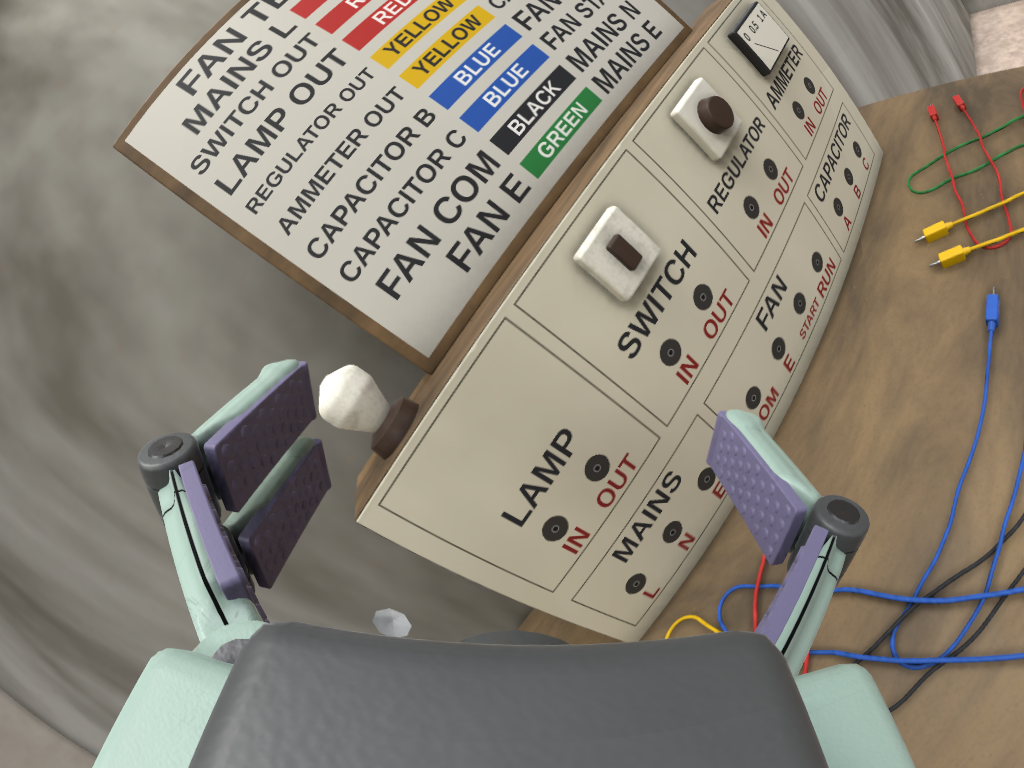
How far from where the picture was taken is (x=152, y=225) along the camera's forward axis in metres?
0.35

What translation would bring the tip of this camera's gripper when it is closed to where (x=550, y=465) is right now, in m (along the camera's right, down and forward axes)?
(0.026, 0.043, 0.188)

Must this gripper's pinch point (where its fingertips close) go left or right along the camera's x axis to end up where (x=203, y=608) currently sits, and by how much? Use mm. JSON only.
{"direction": "left", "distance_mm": 44}

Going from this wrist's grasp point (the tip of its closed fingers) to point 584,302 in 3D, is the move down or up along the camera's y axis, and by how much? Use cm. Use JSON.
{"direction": "up", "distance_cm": 7.1}

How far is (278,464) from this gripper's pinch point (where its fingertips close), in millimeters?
70

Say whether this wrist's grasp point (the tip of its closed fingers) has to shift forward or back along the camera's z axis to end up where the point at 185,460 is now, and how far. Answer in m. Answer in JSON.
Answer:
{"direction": "back", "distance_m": 0.057}

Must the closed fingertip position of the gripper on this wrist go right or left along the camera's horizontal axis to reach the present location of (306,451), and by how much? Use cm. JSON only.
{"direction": "left", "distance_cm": 6.2}

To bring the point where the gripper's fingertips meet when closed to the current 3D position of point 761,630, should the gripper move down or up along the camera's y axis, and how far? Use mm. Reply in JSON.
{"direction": "down", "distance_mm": 25}

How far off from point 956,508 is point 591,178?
0.36 metres

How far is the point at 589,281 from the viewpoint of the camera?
1.016 feet

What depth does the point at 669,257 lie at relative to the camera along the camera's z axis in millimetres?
327

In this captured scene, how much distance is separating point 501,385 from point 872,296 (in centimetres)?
38.8

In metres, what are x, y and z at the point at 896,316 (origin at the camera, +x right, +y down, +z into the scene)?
(0.363, -0.064, 0.322)

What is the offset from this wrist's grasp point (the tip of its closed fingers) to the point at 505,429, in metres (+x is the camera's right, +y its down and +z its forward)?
(-0.005, 0.016, 0.174)

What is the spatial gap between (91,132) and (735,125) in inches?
26.27

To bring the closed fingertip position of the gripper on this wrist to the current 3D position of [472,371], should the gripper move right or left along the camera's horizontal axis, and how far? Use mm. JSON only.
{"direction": "left", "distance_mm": 27}

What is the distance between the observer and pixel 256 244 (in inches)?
11.32

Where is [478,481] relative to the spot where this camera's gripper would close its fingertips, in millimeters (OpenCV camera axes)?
(-24, 52, 174)

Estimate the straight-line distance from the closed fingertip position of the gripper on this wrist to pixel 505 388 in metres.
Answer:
0.17

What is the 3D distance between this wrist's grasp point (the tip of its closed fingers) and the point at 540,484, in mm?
197
